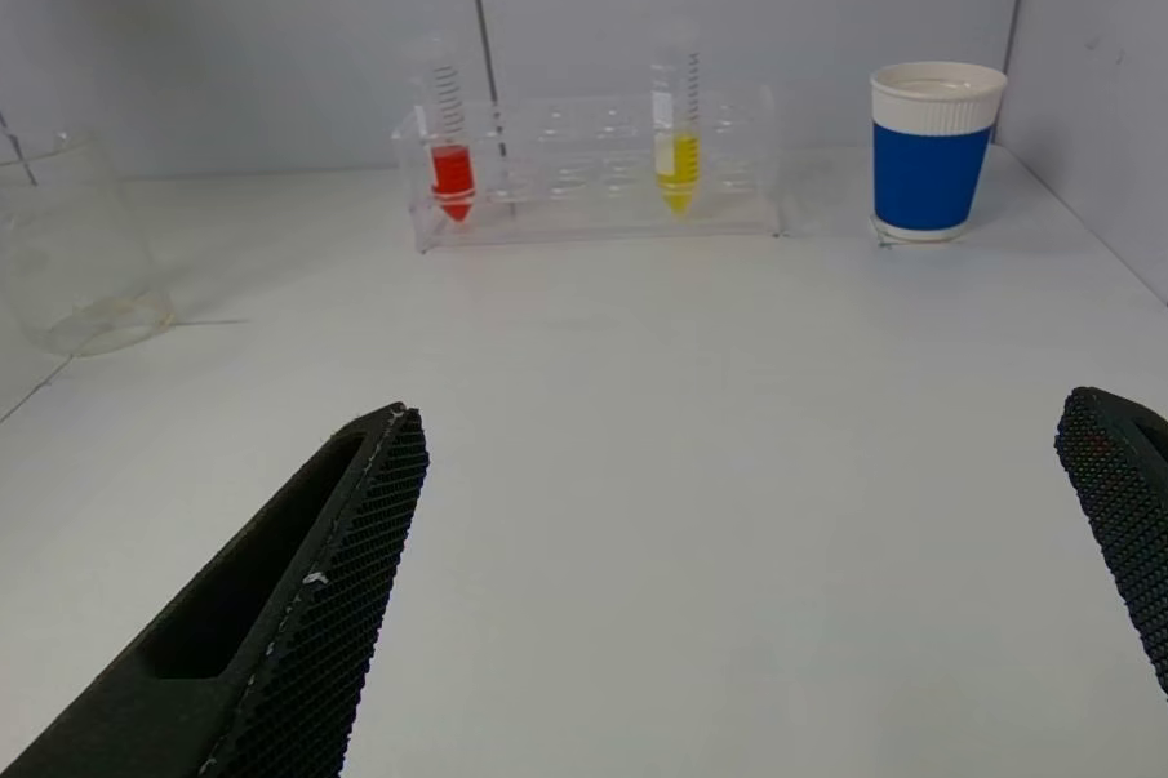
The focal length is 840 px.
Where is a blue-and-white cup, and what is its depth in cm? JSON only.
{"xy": [937, 99], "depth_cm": 46.3}
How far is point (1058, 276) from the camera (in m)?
0.48
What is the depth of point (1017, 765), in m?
0.24
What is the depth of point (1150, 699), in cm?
25.3
